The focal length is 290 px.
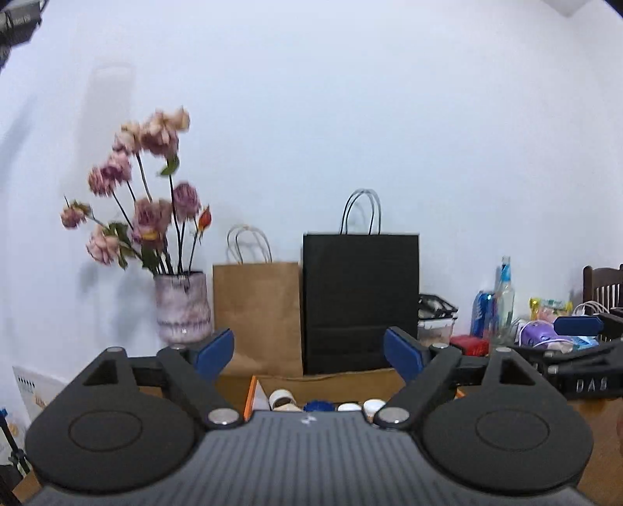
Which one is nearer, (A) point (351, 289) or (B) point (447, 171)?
(A) point (351, 289)

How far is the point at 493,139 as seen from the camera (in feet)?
2.399

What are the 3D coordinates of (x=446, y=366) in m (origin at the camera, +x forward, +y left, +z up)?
(0.084, -0.045, -0.035)

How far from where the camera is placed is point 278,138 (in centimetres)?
68.9

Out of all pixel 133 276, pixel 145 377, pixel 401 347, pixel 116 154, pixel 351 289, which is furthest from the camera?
pixel 133 276

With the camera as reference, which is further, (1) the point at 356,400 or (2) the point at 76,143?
(2) the point at 76,143

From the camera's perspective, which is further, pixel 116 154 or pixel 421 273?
pixel 421 273

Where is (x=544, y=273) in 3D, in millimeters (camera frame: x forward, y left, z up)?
(776, -820, -46)

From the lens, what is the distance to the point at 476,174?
0.733 metres

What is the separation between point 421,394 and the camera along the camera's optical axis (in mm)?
68

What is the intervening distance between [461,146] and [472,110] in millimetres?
150

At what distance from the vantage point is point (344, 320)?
61.4cm

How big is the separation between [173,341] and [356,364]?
412mm

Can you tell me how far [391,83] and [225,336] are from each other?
0.832m

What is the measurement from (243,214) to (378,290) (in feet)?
1.209

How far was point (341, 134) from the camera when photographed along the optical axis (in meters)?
0.700

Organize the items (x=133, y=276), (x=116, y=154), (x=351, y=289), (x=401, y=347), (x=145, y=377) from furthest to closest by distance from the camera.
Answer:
(x=133, y=276)
(x=351, y=289)
(x=116, y=154)
(x=401, y=347)
(x=145, y=377)

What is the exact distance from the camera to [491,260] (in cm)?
75.5

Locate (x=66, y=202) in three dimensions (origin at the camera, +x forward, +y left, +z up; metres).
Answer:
(0.649, 0.754, 0.178)

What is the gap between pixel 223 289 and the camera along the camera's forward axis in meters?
0.661

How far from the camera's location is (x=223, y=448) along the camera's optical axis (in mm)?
48

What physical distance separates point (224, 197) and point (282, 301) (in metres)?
0.294

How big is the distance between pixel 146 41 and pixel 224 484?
3.582ft
